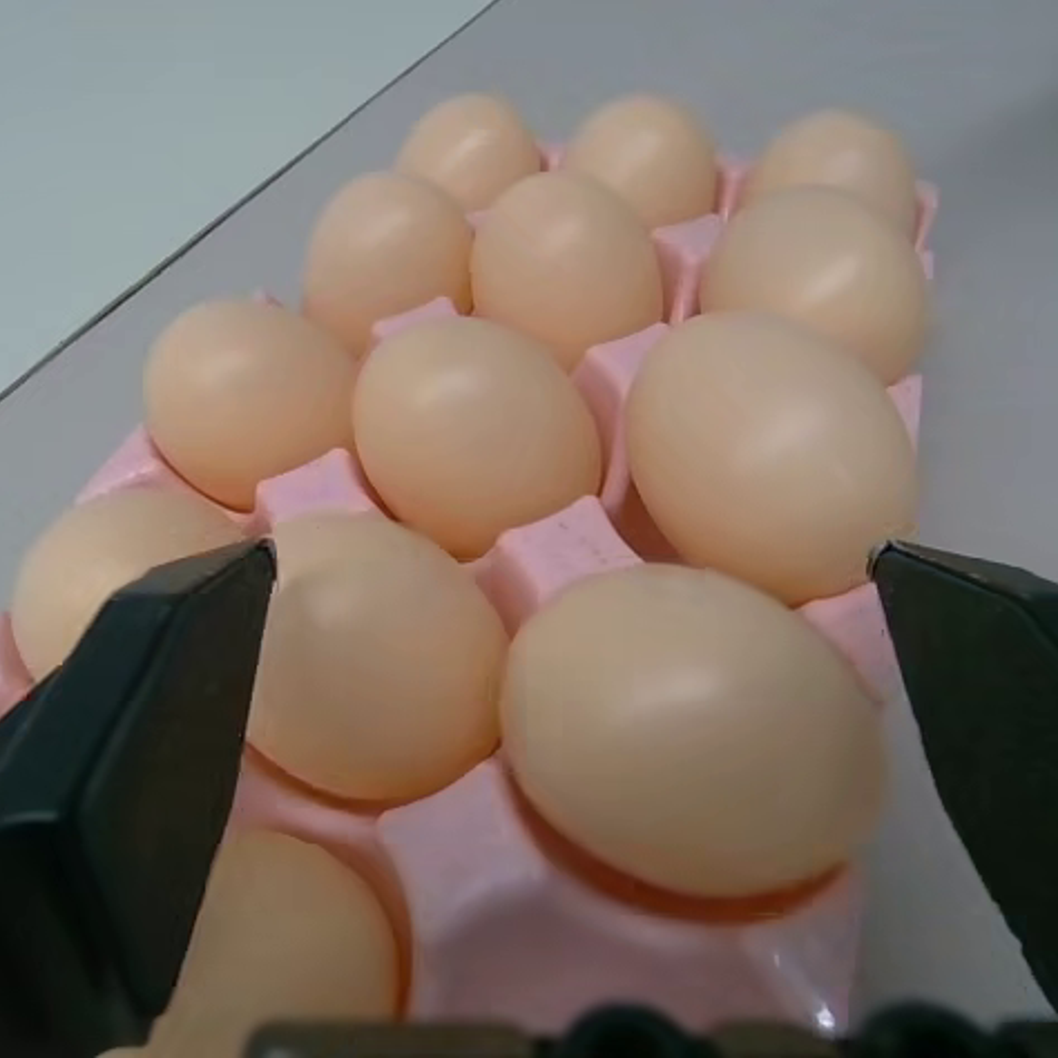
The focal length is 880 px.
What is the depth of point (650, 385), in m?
0.130
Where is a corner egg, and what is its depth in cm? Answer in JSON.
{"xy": [766, 443], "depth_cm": 11.7}
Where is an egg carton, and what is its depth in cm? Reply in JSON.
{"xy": [523, 934], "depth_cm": 10.4}
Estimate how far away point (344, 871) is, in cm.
10.9
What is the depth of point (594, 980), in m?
0.105
